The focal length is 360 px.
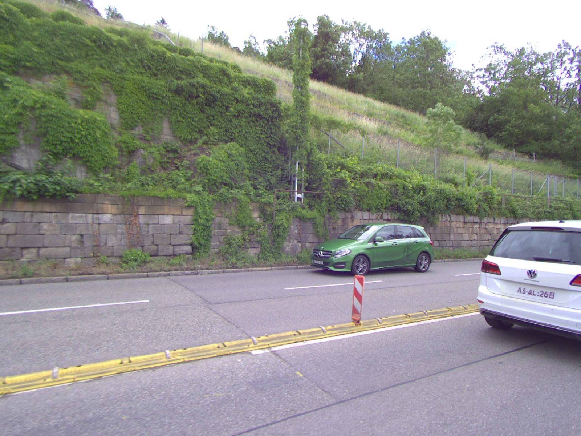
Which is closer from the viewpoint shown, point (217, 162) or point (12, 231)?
point (12, 231)

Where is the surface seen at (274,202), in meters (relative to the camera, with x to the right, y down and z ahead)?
(-0.58, -0.53, 13.05)

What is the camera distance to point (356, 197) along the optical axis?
14.4m

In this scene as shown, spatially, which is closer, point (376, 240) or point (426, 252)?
point (376, 240)

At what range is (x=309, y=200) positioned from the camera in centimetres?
1385

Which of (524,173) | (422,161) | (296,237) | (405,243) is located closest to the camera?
(405,243)

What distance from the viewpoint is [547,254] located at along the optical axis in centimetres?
376

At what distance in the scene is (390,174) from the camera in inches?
613

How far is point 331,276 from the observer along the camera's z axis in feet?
33.0

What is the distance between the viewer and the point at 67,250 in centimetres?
917

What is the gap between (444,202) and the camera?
1712 cm

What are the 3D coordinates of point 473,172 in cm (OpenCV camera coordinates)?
(1229, -297, 2431)

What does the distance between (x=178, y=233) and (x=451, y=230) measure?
12.8 m

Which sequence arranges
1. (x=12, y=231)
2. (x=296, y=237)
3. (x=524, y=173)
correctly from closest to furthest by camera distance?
(x=12, y=231) → (x=296, y=237) → (x=524, y=173)

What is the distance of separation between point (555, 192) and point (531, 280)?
2696cm

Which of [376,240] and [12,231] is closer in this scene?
[12,231]

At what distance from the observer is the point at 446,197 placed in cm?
1716

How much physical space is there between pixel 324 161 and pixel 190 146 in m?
5.65

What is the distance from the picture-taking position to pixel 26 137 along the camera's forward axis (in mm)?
9294

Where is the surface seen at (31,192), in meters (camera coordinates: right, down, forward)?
(-6.49, -0.61, 8.82)

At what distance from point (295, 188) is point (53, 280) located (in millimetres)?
8404

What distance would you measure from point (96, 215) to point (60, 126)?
2.55 m

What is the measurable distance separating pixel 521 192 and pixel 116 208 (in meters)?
24.1
